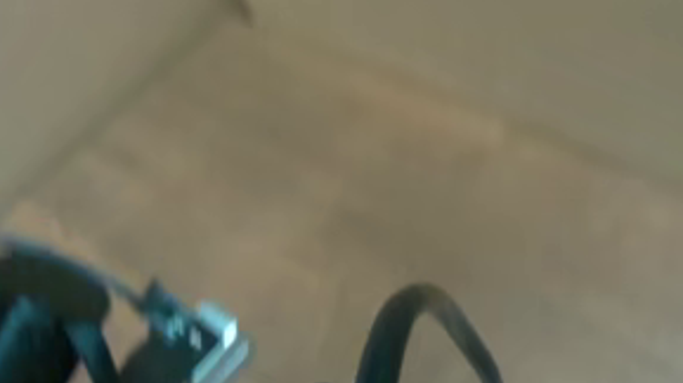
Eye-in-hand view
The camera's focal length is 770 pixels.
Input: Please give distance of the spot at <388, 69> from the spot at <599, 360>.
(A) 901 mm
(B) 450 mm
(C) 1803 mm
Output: (B) 450 mm
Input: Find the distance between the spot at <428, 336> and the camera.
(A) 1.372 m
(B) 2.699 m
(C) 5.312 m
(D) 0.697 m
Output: (D) 0.697 m
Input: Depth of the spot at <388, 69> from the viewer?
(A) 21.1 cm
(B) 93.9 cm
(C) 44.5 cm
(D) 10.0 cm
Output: (B) 93.9 cm
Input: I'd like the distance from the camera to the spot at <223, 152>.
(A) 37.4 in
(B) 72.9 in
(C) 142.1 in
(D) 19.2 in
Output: (A) 37.4 in
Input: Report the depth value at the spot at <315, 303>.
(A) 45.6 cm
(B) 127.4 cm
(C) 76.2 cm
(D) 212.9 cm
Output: (C) 76.2 cm
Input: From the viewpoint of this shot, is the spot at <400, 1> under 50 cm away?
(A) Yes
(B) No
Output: (B) No
